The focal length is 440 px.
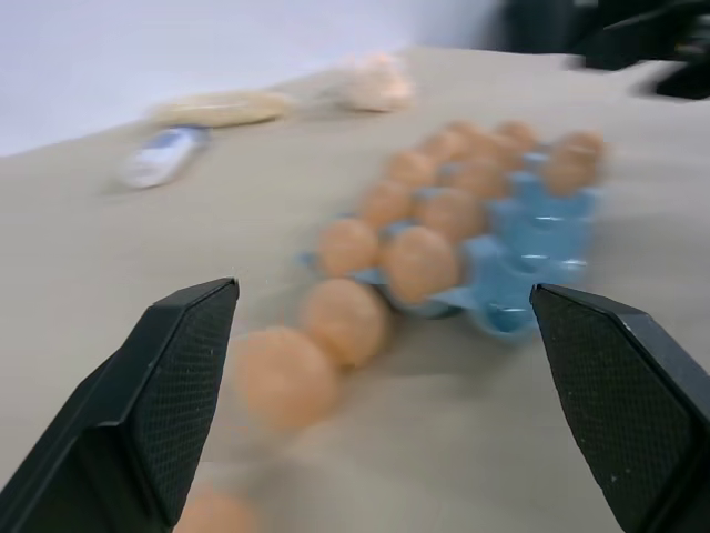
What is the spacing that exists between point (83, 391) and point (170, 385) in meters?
0.011

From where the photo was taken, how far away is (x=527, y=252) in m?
0.250

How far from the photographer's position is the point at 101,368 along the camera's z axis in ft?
0.210

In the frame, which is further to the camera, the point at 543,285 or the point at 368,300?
the point at 368,300

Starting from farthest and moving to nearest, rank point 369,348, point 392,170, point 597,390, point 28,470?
point 392,170 > point 369,348 > point 597,390 > point 28,470

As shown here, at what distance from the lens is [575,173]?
30.0 cm

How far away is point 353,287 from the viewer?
0.200 meters

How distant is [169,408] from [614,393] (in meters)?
0.071

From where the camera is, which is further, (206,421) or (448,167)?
(448,167)

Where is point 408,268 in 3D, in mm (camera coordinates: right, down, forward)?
(26, 0, 211)

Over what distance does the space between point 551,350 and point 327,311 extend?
11.5 centimetres

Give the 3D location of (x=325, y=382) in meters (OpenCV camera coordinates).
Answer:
(-0.012, 0.047, 0.179)

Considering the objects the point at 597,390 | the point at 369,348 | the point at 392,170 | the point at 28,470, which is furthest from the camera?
the point at 392,170

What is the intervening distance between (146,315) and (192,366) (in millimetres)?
12

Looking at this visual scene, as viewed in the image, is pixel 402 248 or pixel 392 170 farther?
pixel 392 170

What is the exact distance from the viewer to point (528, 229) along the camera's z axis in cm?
26.7

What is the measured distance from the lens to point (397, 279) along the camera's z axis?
21.2 centimetres

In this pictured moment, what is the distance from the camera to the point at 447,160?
0.340m

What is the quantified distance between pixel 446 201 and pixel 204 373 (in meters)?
0.197

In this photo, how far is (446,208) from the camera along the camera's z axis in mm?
249

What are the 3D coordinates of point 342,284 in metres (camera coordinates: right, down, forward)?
(-0.006, 0.008, 0.201)

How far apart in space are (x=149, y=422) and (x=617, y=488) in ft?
0.241

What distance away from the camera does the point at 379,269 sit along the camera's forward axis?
0.225 meters
